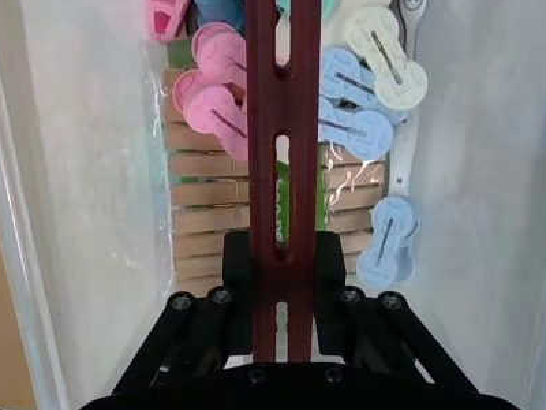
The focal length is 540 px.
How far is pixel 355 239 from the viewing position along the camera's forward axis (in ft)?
1.057

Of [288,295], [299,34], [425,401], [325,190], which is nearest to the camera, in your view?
[425,401]

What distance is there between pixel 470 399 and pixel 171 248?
0.209 m

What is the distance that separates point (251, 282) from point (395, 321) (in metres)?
0.043

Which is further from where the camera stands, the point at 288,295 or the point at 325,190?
the point at 325,190

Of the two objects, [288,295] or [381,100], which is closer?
[288,295]

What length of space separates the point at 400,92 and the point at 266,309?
0.141 metres

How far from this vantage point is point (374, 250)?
315mm

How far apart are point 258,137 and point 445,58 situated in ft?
0.552

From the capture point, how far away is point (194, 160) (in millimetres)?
289

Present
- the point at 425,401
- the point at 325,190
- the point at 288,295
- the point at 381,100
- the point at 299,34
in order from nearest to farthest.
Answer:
the point at 425,401
the point at 299,34
the point at 288,295
the point at 381,100
the point at 325,190

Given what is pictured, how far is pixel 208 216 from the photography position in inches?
11.63

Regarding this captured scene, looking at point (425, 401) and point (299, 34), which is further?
point (299, 34)

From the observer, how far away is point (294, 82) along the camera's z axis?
14.8cm

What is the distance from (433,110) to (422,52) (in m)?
0.032

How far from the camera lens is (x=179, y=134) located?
287 millimetres

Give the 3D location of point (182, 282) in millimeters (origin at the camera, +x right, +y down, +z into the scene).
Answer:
(-52, 44, 308)

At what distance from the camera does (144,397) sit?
0.117 m

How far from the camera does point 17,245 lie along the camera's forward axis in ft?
0.600

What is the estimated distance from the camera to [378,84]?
0.261m

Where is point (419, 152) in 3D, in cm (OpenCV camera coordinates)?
(8.2, -3.0, 30.6)

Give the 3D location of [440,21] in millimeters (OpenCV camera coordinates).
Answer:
(85, -93, 274)
